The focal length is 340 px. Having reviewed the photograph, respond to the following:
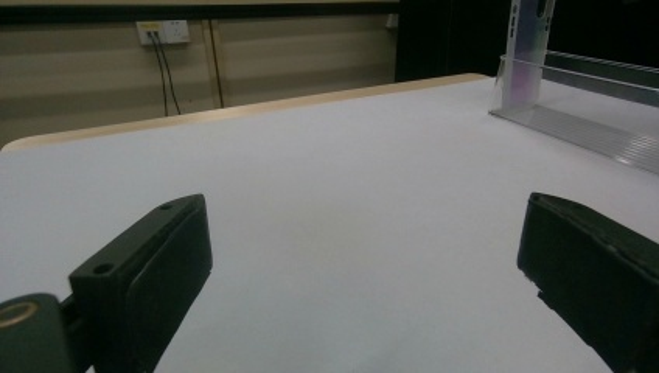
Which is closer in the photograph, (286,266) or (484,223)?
(286,266)

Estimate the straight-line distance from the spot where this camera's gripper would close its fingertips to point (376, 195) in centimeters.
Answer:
17.0

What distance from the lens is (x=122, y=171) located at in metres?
0.299

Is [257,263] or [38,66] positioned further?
[38,66]

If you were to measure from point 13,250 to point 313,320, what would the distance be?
202mm

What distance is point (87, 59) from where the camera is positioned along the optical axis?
1173 millimetres

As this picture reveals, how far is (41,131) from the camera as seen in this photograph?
120.2cm

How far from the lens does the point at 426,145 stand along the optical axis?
0.364 m

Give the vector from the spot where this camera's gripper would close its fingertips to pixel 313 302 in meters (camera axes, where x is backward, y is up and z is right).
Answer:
(-0.076, -0.057, -0.019)

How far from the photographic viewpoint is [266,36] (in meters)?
1.486

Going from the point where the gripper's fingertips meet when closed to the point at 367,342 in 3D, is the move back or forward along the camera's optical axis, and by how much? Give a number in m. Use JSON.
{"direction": "forward", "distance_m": 0.055}

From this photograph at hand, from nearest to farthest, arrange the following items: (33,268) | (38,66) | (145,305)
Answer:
1. (145,305)
2. (33,268)
3. (38,66)

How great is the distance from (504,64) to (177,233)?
1.460 feet

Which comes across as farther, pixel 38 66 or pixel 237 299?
pixel 38 66

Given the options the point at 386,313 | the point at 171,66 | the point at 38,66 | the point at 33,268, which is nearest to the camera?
the point at 386,313

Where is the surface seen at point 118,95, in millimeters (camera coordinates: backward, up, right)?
(-1279, 348, -805)

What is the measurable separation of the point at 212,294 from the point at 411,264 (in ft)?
0.398

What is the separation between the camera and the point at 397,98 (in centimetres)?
48.0

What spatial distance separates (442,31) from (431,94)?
3.657ft

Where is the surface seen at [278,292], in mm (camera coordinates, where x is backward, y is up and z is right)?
(-194, -61, -29)

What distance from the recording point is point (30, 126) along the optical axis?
1179 mm

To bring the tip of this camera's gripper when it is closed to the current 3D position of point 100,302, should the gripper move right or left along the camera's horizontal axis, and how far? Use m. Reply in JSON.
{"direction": "left", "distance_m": 0.049}

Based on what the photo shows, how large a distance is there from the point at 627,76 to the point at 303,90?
1469mm

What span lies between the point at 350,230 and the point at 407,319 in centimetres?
7.8

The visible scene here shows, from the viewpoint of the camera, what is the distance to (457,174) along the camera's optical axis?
31.2 cm

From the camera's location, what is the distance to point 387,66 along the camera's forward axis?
195.2cm

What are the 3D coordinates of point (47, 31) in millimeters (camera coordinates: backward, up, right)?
(-1083, 501, -913)
